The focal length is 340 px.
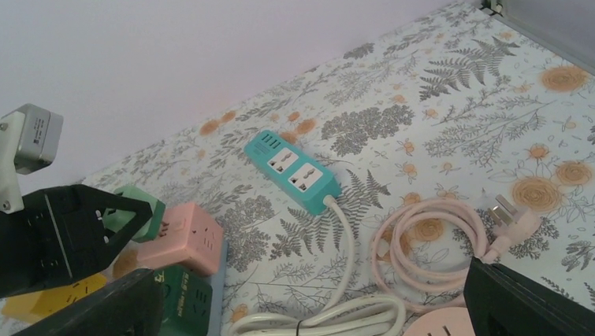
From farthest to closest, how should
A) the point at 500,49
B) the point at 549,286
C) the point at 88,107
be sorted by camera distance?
the point at 88,107 → the point at 500,49 → the point at 549,286

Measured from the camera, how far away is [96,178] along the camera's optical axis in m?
0.67

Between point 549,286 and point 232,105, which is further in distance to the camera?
point 232,105

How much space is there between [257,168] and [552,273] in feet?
1.19

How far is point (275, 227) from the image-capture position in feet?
1.35

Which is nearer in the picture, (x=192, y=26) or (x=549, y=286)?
(x=549, y=286)

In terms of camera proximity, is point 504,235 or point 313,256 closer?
point 504,235

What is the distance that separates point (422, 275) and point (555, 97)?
26.7 cm

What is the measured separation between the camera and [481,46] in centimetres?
47.8

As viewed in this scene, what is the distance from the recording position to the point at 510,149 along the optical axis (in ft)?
1.16

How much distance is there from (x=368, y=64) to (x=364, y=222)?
0.995 feet

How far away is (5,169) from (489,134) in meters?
0.44

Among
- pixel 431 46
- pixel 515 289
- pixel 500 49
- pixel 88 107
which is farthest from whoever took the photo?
pixel 88 107

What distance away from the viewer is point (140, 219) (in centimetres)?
31.7

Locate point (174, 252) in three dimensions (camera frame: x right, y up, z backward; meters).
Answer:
(-0.119, -0.082, -0.333)

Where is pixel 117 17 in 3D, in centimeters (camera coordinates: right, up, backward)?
(-26.2, 21.9, -50.1)

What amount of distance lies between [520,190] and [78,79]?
0.64 meters

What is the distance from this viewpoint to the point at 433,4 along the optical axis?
1.895 ft

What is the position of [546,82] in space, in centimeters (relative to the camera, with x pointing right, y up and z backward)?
(30.1, 10.4, -39.1)

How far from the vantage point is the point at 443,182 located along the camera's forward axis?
36.0cm

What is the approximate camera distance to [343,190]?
0.41 metres

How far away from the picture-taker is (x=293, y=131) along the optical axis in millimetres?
520

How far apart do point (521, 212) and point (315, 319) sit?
0.20 m
